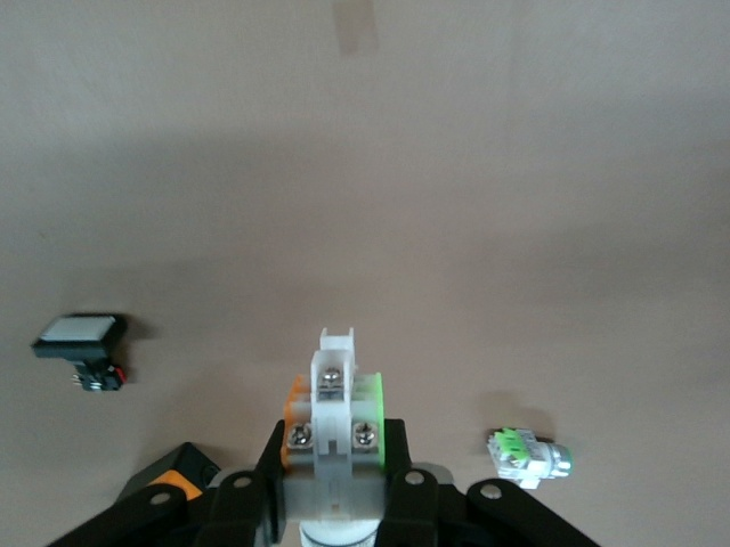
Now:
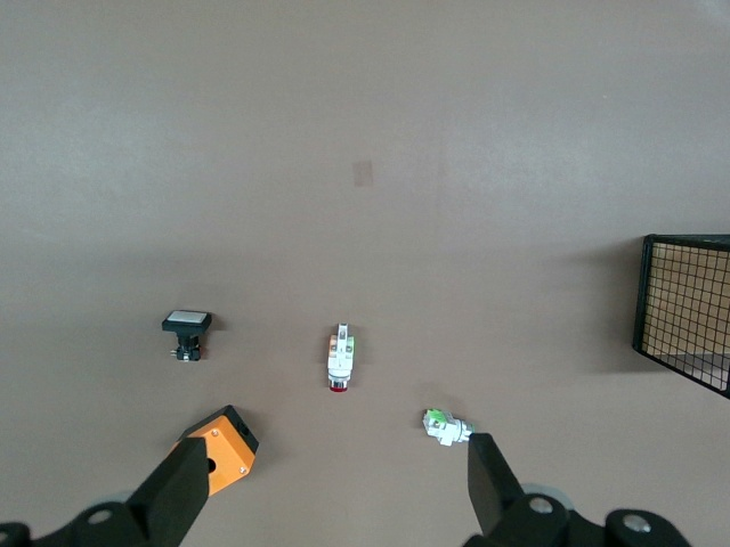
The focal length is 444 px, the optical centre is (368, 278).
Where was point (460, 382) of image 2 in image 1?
[547, 387]
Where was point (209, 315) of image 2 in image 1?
[120, 318]
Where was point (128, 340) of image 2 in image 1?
[4, 363]
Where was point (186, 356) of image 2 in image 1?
[96, 386]
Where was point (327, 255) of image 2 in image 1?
[305, 199]
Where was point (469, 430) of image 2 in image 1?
[562, 459]
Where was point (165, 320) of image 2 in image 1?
[40, 341]
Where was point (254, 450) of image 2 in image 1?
hidden
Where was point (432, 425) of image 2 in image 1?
[506, 462]
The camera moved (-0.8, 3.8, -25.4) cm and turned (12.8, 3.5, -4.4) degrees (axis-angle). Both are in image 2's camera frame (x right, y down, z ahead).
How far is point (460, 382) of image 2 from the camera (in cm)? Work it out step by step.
Match in image 1: (547, 387)
Lens distortion: small
With the camera's turn undone = (547, 387) rotated by (-12.8, -3.5, 4.4) degrees = (517, 510)
Parallax in y = 510 - 382 = 128 px
Pixels from centre = 510 - 278 = 232 px
Depth = (focal length * move down - pixels from centre * move ahead) / parallax = (444 * 3.8 - 232 * (-25.4)) / 128 = (1687.2 - (-5892.8)) / 128 = 7580 / 128 = 59.2 cm
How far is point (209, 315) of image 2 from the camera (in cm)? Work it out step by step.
Match in image 1: (120, 318)
Lens distortion: small
With the camera's turn undone = (120, 318) rotated by (-12.8, -3.5, 4.4) degrees = (65, 403)
Parallax in x = 65 - 209 = -144 px
Pixels from centre = 65 - 368 = -303 px
Depth = (focal length * move right - pixels from centre * move ahead) / parallax = (444 * (-0.8) - (-303) * (-25.4)) / (-144) = (-355.2 - 7696.2) / (-144) = -8051.4 / (-144) = 55.9 cm
